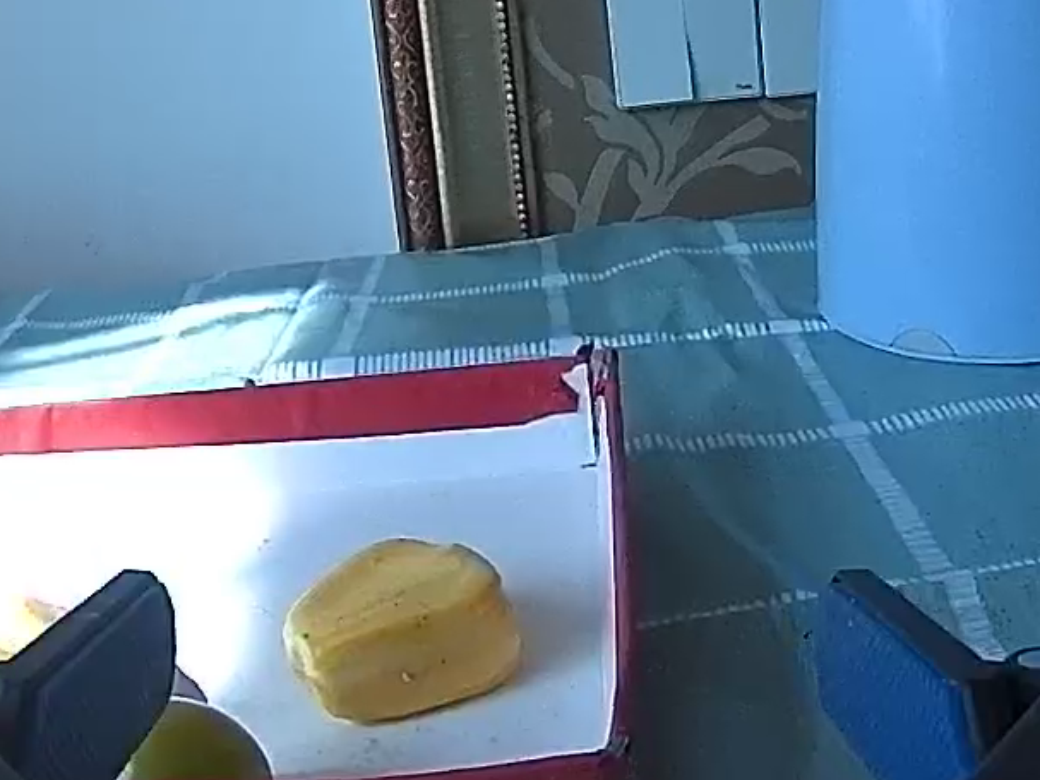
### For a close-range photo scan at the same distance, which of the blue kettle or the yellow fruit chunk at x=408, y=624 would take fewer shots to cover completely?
the yellow fruit chunk

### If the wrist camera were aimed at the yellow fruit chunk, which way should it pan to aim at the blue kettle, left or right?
right

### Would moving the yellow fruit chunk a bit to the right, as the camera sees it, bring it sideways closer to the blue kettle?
yes

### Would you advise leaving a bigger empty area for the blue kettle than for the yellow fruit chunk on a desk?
yes

